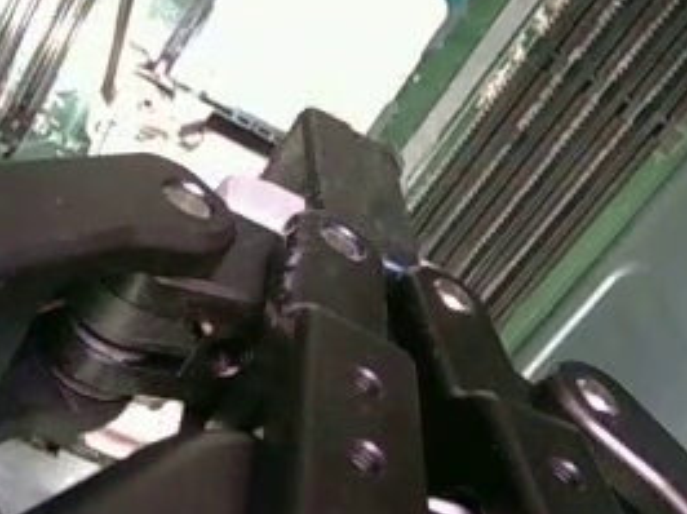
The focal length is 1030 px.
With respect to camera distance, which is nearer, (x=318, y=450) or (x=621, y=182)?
(x=318, y=450)

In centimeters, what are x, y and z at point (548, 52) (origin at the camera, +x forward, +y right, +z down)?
(22.8, 4.5, -4.5)

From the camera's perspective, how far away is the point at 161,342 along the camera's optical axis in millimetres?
113

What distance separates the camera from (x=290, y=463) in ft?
0.269

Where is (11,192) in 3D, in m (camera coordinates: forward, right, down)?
(0.099, -0.033, -0.006)

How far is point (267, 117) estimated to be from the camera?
0.227m

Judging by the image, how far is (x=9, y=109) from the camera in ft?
0.742

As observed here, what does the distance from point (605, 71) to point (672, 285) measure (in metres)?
0.050

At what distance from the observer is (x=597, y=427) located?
4.80 inches

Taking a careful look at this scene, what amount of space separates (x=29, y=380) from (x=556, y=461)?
55 mm

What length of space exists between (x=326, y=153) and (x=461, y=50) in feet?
0.265

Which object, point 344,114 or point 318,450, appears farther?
point 344,114

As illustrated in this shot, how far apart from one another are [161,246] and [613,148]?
15.9 cm

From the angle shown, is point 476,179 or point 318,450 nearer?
point 318,450

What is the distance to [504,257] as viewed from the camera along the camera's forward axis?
254 mm

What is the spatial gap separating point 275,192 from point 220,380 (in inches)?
1.36

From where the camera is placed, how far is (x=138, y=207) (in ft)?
0.359

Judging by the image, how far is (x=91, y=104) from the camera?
0.231m

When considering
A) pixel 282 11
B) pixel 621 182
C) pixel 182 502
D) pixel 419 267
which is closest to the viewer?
pixel 182 502

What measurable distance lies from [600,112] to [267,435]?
0.165 meters

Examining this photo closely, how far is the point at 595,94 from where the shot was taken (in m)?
0.234

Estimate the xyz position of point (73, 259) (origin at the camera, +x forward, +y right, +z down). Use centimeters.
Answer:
(9.8, -2.6, 0.0)

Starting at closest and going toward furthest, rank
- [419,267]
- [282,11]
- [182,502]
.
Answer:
[182,502]
[419,267]
[282,11]
